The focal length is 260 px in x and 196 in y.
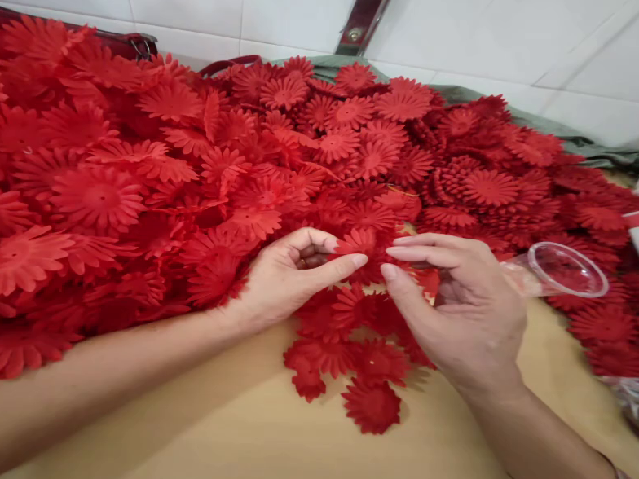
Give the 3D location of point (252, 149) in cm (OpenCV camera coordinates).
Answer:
(-6.8, -12.2, 25.0)

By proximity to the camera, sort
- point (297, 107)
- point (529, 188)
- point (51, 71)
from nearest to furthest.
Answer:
point (51, 71), point (297, 107), point (529, 188)

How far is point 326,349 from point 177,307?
0.427ft

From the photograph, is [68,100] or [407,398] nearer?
[68,100]

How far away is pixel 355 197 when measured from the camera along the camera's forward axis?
0.330m

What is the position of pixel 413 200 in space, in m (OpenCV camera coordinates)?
(0.111, -0.065, 0.349)

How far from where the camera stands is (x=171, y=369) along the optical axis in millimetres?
154

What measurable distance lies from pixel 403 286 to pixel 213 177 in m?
0.197

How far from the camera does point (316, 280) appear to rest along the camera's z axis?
196mm

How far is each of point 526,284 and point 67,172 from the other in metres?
0.463

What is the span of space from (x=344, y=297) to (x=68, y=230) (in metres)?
0.212

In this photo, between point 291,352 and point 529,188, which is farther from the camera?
point 529,188

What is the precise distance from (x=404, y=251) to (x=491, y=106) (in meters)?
0.349

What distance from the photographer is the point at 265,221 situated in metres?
0.206

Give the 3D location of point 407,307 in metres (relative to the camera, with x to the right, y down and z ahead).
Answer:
(0.060, 0.064, 0.201)

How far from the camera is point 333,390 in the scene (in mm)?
222

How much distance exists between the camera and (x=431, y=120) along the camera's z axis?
1.264ft

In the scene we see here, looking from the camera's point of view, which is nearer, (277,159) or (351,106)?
(277,159)

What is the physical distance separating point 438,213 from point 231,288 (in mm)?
274

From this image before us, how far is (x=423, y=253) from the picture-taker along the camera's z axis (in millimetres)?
199

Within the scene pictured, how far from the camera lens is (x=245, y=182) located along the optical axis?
23.6 cm

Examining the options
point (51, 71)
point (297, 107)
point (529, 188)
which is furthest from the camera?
point (529, 188)

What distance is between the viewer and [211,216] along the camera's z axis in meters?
0.209
